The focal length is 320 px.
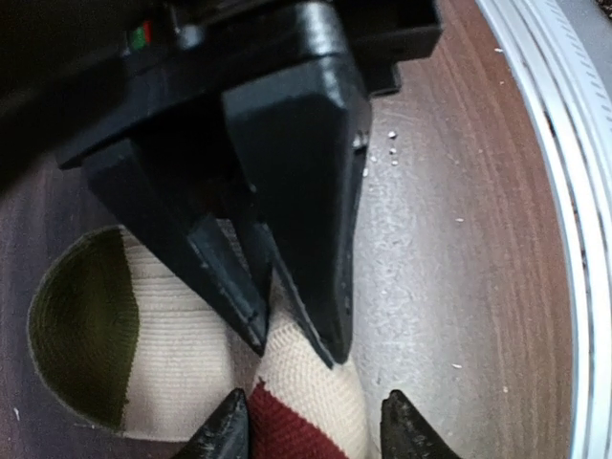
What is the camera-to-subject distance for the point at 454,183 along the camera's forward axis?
139mm

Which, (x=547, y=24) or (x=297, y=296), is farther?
(x=547, y=24)

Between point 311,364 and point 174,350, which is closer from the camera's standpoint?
point 311,364

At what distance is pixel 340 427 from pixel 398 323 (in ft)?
0.198

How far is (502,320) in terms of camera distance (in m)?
0.129

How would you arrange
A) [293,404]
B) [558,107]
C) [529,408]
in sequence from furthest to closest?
[558,107] → [529,408] → [293,404]

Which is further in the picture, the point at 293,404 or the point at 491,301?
the point at 491,301

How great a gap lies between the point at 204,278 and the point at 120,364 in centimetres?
6.2

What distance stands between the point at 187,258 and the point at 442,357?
10.8 centimetres

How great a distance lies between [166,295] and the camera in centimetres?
10.5

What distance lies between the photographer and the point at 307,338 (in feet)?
0.264

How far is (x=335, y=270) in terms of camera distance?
6.5 centimetres

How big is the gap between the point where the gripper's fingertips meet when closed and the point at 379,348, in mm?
37

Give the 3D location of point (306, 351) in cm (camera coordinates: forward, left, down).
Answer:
(7.9, 0.2, 2.9)

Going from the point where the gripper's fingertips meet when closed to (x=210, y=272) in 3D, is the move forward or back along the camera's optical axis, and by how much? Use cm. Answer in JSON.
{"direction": "back", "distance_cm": 2.3}

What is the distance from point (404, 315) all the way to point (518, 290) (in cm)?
6.4

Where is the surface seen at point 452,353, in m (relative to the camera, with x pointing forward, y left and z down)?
(0.123, -0.059, 0.049)

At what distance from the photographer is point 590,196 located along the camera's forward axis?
154mm

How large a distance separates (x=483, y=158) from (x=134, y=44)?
155mm

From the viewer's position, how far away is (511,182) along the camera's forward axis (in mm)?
145

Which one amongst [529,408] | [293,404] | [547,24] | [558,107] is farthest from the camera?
[547,24]

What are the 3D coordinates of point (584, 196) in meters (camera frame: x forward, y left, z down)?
(0.153, -0.171, -0.027)

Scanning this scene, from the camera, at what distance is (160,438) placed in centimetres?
9.8

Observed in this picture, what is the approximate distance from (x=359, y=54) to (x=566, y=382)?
188mm

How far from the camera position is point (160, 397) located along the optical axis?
99 mm

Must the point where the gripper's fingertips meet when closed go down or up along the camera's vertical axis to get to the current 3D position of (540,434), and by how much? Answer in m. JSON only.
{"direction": "down", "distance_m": 0.052}

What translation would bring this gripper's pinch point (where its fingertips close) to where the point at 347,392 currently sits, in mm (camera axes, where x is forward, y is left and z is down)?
(-16, -7, -13)
